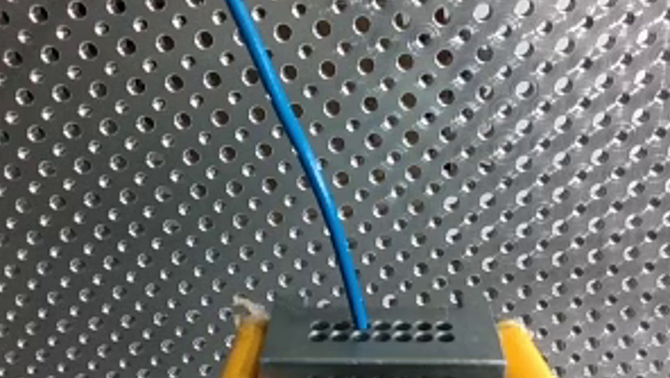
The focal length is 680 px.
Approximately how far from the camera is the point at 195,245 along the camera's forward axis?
15.73 inches

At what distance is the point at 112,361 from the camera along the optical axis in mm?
432

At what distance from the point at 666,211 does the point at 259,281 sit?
23.6 centimetres

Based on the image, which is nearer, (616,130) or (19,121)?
(616,130)

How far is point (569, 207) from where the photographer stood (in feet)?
1.227

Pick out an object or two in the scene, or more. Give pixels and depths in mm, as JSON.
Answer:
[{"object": "grey metal connector block", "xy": [379, 354], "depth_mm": 111}]

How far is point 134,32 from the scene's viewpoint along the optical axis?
0.358m

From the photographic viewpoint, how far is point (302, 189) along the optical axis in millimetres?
382

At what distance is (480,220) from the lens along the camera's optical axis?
1.249 feet

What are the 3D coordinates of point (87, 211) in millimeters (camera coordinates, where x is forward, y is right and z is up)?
(396, -140, -13)

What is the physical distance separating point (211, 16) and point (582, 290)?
25.6 cm

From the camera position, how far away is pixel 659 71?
34.4cm

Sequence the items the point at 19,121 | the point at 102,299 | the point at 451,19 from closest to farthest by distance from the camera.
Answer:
the point at 451,19 < the point at 19,121 < the point at 102,299

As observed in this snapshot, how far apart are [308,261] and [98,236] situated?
12.2cm

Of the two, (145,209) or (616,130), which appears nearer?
(616,130)

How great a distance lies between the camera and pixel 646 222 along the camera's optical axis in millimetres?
374

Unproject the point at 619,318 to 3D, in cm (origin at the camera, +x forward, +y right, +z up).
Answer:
(39.7, 17.0, -7.7)

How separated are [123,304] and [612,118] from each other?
0.984ft
